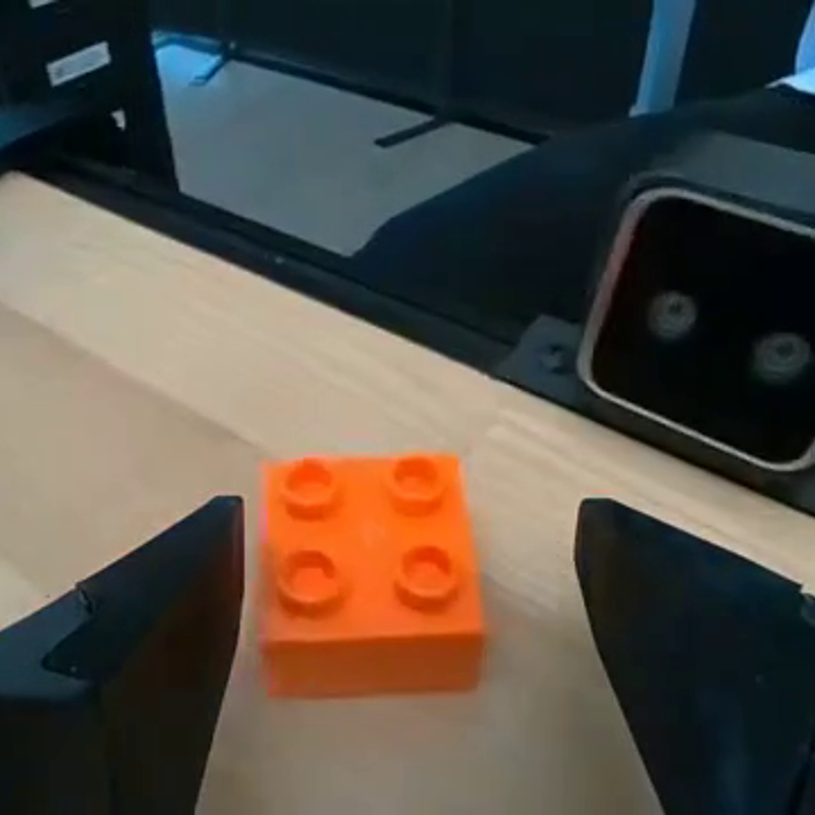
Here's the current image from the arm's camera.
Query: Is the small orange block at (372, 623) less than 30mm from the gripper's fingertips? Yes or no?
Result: yes
